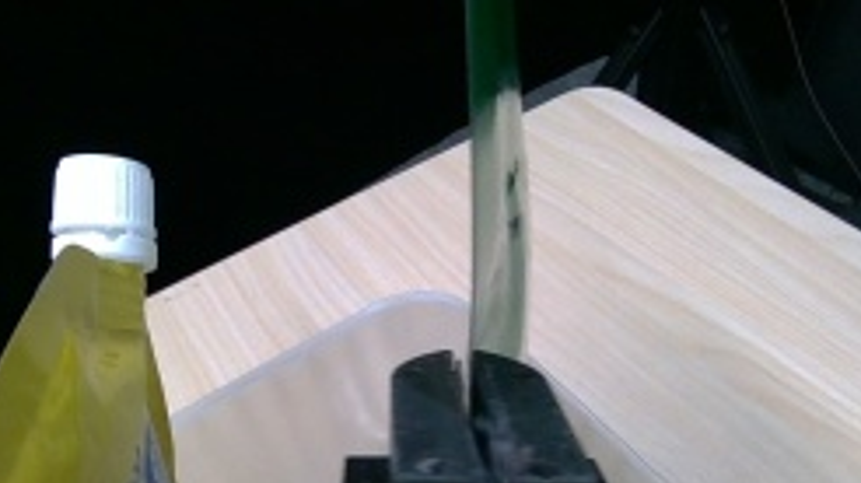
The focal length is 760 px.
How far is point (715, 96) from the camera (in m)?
1.281
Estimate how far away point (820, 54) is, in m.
1.175
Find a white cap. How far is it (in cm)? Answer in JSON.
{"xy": [103, 183], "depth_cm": 15.0}
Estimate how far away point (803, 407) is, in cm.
31.9
